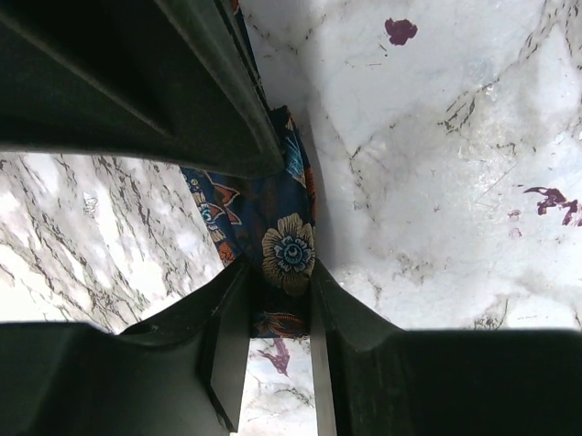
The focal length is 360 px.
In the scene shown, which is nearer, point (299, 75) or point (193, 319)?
point (193, 319)

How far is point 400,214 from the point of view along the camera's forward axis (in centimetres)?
13.7

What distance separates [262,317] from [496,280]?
94 mm

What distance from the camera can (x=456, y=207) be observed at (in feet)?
0.433

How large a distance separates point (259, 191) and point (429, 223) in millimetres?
67

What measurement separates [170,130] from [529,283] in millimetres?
142

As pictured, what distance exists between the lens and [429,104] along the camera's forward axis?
0.120m

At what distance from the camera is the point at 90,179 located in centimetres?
15.3

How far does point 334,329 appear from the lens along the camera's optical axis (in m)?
0.075

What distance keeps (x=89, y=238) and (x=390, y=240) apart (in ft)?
0.443

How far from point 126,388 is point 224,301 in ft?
0.160

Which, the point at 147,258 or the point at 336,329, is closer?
the point at 336,329

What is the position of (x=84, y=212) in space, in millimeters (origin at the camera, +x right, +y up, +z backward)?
(-92, 2, -160)

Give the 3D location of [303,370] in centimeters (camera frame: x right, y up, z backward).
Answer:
(0.6, -7.6, -17.8)

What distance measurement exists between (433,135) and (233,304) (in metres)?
0.088

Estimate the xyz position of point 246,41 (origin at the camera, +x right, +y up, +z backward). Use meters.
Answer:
(-0.015, 0.058, -0.118)

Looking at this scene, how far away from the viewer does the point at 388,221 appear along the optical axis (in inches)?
5.45

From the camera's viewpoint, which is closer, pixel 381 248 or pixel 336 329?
pixel 336 329

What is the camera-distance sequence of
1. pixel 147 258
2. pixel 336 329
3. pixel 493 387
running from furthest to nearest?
pixel 147 258, pixel 336 329, pixel 493 387

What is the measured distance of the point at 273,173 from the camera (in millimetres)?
111

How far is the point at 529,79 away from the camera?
0.367ft

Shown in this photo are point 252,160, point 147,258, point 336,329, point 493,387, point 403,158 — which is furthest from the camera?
point 147,258

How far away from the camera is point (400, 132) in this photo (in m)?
0.125
